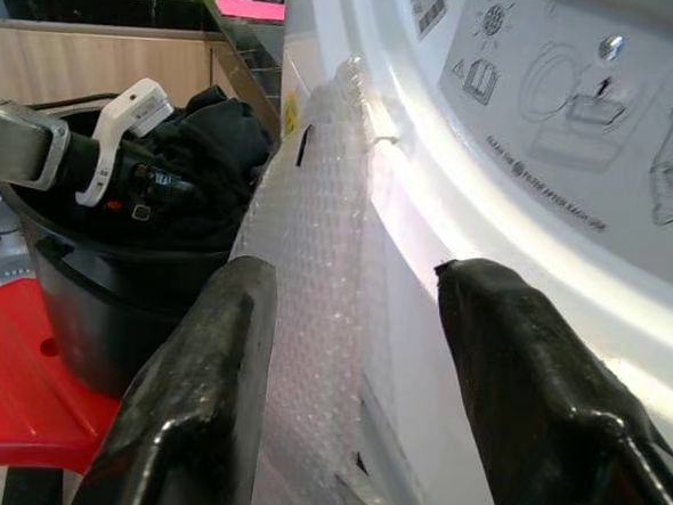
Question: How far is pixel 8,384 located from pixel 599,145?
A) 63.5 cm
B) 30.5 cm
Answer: A

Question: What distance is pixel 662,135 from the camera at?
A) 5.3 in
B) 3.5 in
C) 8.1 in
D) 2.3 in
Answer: A

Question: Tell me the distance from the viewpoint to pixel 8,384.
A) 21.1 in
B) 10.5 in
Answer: A

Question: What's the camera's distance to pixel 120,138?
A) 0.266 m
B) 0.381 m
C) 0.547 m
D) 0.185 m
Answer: B

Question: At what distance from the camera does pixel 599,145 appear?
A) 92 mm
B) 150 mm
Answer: B

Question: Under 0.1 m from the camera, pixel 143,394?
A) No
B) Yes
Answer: B

